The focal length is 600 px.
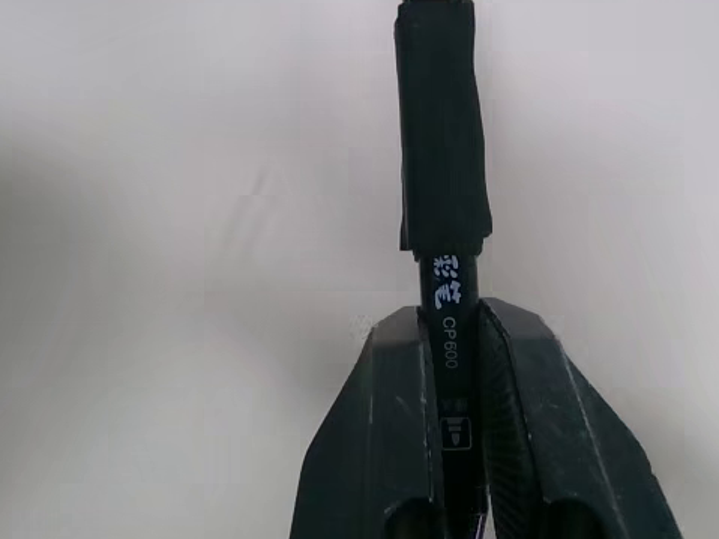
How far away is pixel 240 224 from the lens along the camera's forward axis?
0.160m

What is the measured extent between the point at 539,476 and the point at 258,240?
0.367 ft

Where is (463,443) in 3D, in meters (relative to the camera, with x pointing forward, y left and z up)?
(0.086, -0.015, -0.026)

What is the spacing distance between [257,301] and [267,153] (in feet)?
0.145

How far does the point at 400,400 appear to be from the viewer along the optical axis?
0.227 ft

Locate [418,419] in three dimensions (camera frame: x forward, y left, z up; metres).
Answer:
(0.066, -0.007, -0.017)

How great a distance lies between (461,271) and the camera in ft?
0.297

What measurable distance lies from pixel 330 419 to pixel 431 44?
6.0 cm

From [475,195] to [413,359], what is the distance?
0.096ft

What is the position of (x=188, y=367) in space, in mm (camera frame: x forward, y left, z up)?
(142, 40, -23)

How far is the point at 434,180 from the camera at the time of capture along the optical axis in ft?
0.302

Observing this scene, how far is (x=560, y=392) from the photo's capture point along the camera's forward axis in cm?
6.8

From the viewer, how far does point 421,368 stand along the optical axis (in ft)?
0.247

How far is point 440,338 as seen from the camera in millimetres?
89

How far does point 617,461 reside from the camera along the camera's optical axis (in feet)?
0.202

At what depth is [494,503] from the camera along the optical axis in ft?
0.244
